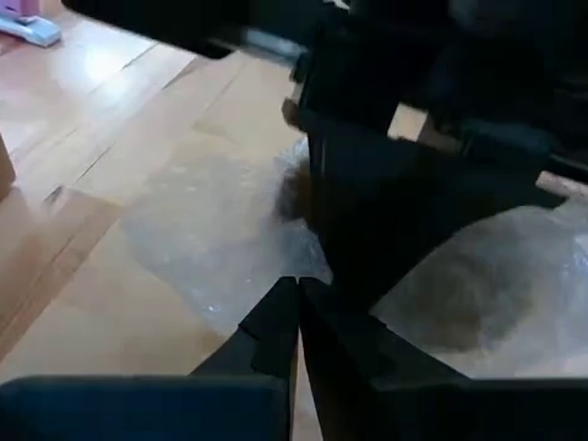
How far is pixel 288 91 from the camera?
38.8cm

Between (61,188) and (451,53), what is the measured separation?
0.771 feet

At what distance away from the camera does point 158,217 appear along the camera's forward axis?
0.787ft

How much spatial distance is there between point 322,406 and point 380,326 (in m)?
0.023

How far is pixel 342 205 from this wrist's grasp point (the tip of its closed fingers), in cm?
3.2

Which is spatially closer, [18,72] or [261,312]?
[261,312]

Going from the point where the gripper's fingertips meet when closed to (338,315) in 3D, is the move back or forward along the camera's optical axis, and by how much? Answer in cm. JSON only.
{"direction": "back", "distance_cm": 2.9}

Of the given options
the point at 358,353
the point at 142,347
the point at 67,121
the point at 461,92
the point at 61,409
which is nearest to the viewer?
the point at 61,409

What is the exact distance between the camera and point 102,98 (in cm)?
31.4

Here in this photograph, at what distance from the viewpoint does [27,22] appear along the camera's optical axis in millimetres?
347

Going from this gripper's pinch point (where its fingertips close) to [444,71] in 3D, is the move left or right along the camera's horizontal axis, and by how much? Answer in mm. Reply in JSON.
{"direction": "right", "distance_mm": 34}

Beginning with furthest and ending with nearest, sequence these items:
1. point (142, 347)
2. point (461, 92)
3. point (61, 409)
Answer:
point (142, 347) > point (461, 92) > point (61, 409)

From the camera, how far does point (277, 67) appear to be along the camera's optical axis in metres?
0.417

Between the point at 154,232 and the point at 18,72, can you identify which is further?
the point at 18,72

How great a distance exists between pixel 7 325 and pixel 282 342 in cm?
17.4

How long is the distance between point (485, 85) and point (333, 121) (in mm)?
38

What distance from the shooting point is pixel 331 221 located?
0.127 meters

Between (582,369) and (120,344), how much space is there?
0.834ft

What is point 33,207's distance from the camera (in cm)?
22.5

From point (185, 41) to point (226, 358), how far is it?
0.256 feet

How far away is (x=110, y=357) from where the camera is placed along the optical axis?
179 mm

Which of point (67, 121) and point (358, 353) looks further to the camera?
point (67, 121)

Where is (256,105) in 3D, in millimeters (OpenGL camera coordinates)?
(-34, 103, -358)

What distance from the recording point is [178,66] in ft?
1.236

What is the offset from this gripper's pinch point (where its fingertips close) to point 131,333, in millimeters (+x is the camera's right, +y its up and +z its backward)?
(-82, -35, -79)

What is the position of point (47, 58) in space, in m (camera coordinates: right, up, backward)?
(-0.222, 0.146, -0.339)

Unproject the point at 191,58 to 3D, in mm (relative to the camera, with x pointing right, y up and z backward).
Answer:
(-104, 164, -395)
